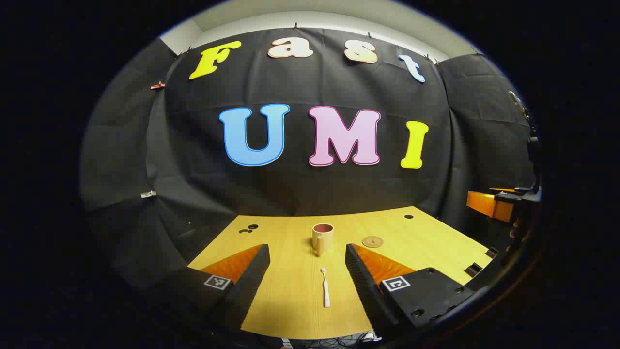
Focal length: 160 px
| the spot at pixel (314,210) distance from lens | 74.1 cm. |
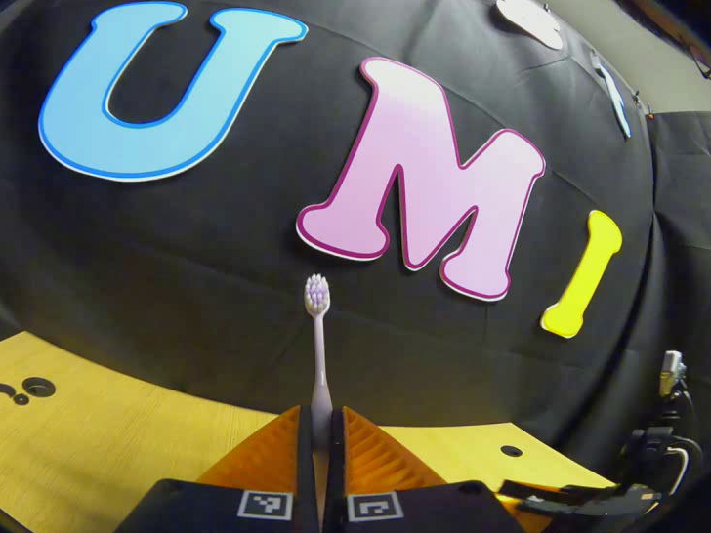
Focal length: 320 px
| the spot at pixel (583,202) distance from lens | 44.7 cm. |
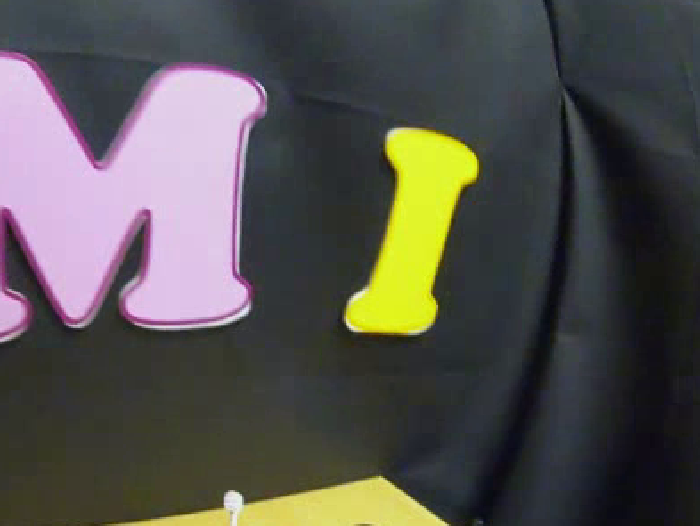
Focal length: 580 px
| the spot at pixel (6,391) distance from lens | 39.5 cm. |
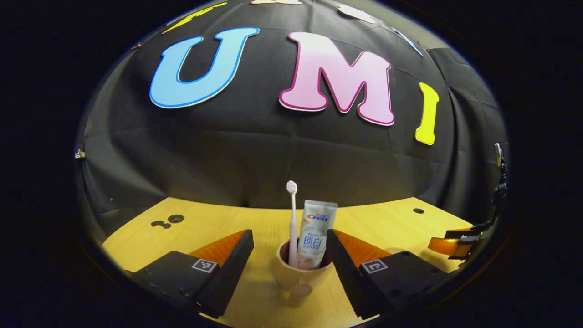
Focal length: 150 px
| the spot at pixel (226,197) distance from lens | 38.0 cm. |
